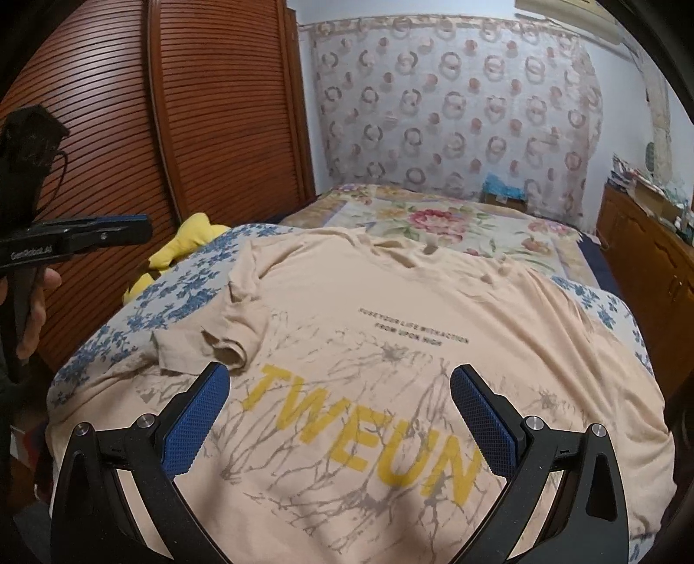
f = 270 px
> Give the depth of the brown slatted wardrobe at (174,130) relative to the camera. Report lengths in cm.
63.5 centimeters
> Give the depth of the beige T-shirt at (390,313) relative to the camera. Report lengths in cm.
25.6 centimeters
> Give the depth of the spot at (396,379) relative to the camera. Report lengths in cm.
19.5 centimeters
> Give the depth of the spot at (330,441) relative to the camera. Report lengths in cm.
16.0 centimeters
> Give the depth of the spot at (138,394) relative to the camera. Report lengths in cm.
18.6 centimeters
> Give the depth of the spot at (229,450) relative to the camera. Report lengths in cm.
15.2 centimeters
